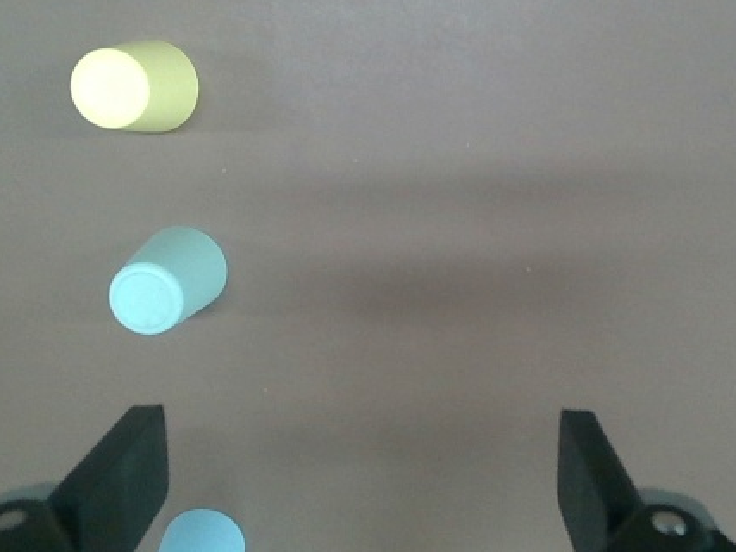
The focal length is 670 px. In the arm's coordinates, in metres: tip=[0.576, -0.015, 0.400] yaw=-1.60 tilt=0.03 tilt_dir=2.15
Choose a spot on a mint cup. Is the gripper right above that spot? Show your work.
Mint cup: at (174, 275)
Spot straight below the gripper: (407, 190)
Gap right in the image: about -0.173 m
Gap up in the image: about -0.051 m
Image right, in the arm's axes = (cos(yaw), sin(yaw)) = (cos(-1.60), sin(-1.60)) = (-0.029, -1.000)
Image up, in the arm's axes = (-sin(yaw), cos(yaw)) = (1.000, -0.029)
Move = gap right * image right + gap up * image up = -0.173 * (-0.029, -1.000) + (-0.051) * (1.000, -0.029) = (-0.046, 0.174) m
New position = tip + move = (0.576, -0.015) + (-0.046, 0.174) = (0.530, 0.159) m
Length of the move = sqrt((-0.046)^2 + 0.174^2) = 0.180 m
Lined up (within 0.02 m)? 0.180 >= 0.02, so no
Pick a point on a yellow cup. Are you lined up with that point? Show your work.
Yellow cup: at (137, 85)
Spot straight below the gripper: (407, 190)
Gap right in the image: about -0.187 m
Gap up in the image: about 0.090 m
Image right, in the arm's axes = (cos(yaw), sin(yaw)) = (cos(-1.60), sin(-1.60)) = (-0.029, -1.000)
Image up, in the arm's axes = (-sin(yaw), cos(yaw)) = (1.000, -0.029)
Move = gap right * image right + gap up * image up = -0.187 * (-0.029, -1.000) + 0.090 * (1.000, -0.029) = (0.095, 0.184) m
New position = tip + move = (0.576, -0.015) + (0.095, 0.184) = (0.671, 0.169) m
Length of the move = sqrt(0.095^2 + 0.184^2) = 0.207 m
Lined up (within 0.02 m)? 0.207 >= 0.02, so no
